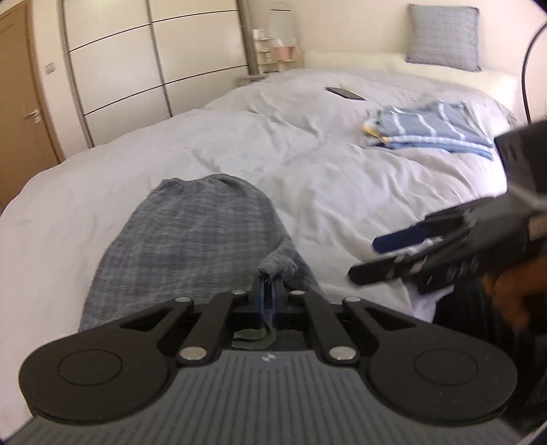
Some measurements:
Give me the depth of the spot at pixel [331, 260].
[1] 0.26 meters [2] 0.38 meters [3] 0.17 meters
[1] 0.26 meters
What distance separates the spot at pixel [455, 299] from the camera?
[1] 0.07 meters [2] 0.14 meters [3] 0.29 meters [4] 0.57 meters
[3] 0.29 meters
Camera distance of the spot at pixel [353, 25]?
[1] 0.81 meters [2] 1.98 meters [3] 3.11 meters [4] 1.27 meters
[4] 1.27 meters
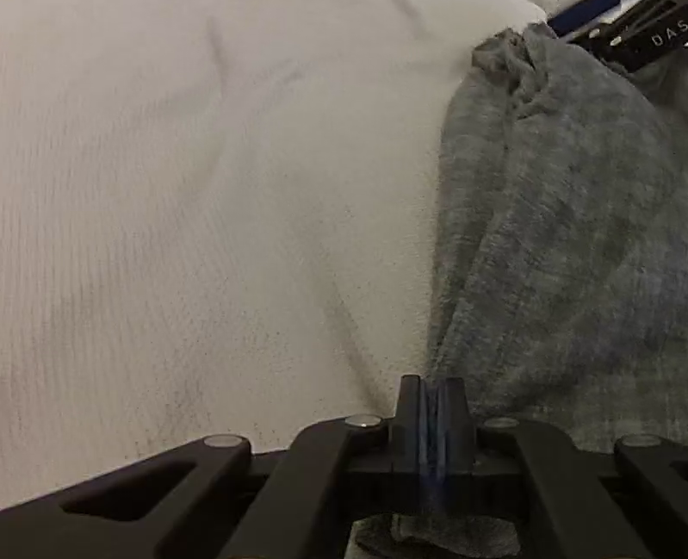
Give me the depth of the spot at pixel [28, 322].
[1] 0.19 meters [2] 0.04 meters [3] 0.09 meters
[1] 0.19 meters
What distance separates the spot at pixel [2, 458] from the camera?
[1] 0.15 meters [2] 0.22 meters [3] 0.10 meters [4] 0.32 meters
[1] 0.15 meters
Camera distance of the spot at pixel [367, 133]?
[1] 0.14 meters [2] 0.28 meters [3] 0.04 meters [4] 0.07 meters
[2] 0.28 meters
